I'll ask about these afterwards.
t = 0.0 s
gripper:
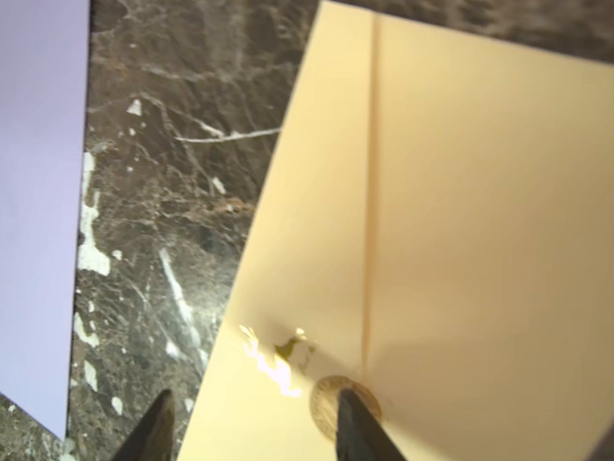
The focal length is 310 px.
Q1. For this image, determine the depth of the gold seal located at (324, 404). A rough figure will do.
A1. approx. 113 mm

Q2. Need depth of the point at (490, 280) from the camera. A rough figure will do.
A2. approx. 98 mm

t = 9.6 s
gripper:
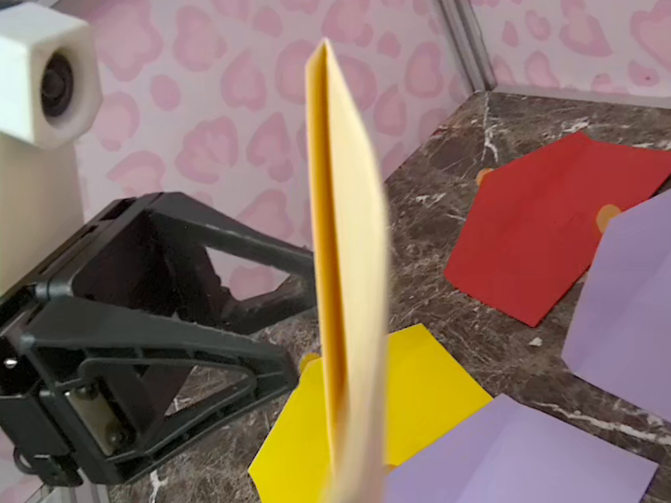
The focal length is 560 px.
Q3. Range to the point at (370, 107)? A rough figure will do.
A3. approx. 807 mm

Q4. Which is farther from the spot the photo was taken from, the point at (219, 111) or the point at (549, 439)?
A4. the point at (219, 111)

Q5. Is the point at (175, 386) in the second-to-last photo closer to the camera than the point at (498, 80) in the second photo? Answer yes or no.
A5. yes

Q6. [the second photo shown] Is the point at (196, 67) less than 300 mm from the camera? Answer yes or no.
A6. no

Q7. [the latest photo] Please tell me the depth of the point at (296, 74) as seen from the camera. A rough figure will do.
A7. approx. 748 mm

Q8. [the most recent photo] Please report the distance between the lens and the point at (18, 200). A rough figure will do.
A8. approx. 189 mm

